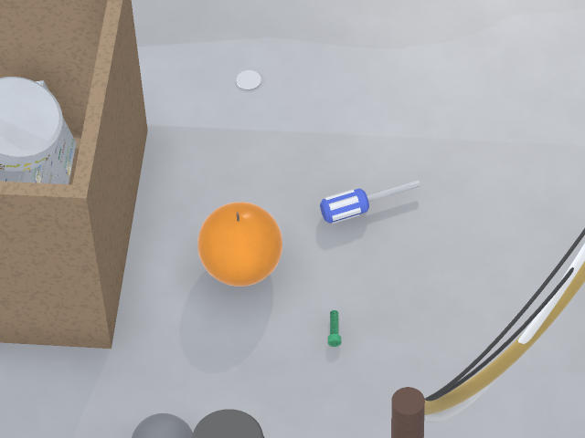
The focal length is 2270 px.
- Guess how far the bolt seen at (x=334, y=330) is from the lens. A rough figure will do.
- Roughly 2.0 metres
- Range to the coin seen at (x=248, y=80)? A rough figure will do.
- Roughly 2.2 metres
- How far is the screwdriver seen at (x=356, y=202) from me, looking through this camera? A rough figure will do.
- Roughly 2.1 metres
- What's the distance to the surface at (x=366, y=292) from the camera position? A rough figure will do.
- Roughly 2.1 metres
- How far is the bolt seen at (x=334, y=330) from the coin seen at (x=248, y=80)? A rough figure will do.
- Roughly 0.3 metres
- I need to know if the surface at (x=491, y=258) is closer than 1.1 metres to the camera. Reply YES or NO.
- NO
